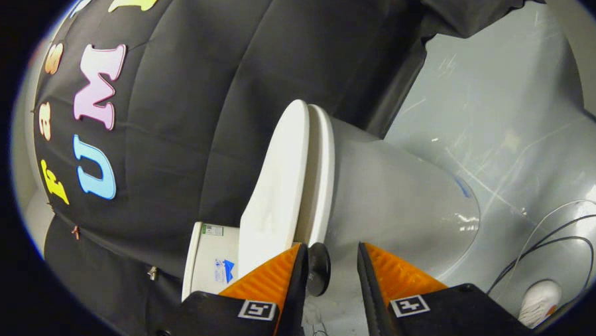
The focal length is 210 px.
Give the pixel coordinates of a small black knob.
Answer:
(318,268)

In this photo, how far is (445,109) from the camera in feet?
2.199

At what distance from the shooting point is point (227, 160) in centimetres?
85.4

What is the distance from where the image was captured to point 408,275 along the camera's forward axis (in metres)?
0.092

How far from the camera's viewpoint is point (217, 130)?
2.583ft

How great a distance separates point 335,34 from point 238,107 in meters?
0.534

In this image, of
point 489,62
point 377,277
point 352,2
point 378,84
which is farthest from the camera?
point 378,84

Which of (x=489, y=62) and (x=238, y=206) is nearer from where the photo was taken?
(x=489, y=62)

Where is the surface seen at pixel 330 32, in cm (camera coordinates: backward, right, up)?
(-70.4, 11.1, 63.5)

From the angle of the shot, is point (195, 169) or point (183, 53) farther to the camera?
point (195, 169)

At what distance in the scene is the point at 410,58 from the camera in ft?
2.865

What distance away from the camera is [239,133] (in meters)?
0.816

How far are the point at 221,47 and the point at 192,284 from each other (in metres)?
0.866

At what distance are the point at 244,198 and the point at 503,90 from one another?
1155mm

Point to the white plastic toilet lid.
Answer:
(278, 182)

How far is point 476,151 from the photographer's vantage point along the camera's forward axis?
49.2 cm

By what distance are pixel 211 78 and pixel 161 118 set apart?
0.265 m

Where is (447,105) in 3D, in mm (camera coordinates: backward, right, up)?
(-658, 587, 280)

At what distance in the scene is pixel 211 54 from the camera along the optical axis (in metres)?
0.634
